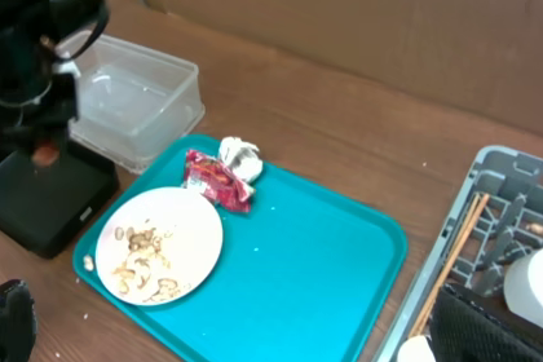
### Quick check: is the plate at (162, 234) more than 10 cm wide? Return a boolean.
true

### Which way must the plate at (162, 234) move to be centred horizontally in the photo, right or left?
right

